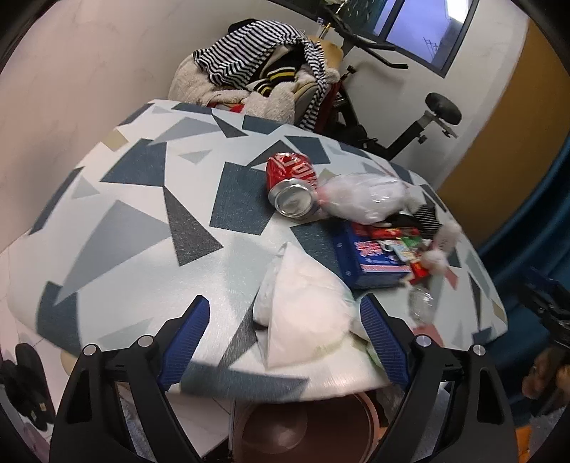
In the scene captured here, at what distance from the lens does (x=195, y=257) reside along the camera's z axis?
0.221 meters

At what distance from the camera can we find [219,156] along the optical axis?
0.352 m

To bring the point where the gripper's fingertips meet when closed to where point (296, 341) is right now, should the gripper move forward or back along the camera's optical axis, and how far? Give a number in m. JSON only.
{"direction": "forward", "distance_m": 0.039}

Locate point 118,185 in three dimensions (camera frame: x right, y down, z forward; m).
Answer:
(-0.237, -0.074, 0.241)

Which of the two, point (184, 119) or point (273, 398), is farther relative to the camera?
point (184, 119)

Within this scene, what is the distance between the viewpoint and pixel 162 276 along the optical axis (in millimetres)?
194

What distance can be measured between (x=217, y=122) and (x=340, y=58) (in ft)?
2.560

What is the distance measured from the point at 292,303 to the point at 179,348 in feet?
0.378

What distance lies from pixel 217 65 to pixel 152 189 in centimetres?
71.0

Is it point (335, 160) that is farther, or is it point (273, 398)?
point (335, 160)

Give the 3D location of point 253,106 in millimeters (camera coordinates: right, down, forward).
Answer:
(-102, -444, 648)

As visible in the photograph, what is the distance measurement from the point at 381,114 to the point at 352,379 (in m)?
1.432

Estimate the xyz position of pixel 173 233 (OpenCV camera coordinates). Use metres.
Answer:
(-0.126, -0.004, 0.230)

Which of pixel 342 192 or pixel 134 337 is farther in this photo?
pixel 342 192

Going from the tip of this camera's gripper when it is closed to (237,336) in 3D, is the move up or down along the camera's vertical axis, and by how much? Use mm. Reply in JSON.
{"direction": "down", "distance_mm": 57}

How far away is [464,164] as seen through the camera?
0.551 meters

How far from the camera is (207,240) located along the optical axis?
23.9 cm

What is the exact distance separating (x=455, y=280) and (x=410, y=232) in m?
0.205

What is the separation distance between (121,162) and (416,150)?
4.670ft

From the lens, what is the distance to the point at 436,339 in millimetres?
240

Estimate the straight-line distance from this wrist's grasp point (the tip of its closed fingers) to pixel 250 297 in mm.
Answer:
93

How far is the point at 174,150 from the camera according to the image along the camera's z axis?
32.8 centimetres

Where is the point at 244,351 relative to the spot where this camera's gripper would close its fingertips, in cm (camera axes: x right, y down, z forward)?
(-3.5, 6.9, 4.6)

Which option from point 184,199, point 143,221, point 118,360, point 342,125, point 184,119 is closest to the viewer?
point 118,360

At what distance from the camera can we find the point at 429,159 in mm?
1065

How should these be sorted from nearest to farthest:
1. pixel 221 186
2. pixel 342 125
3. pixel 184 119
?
pixel 221 186 → pixel 184 119 → pixel 342 125

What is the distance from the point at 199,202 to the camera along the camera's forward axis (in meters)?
0.271
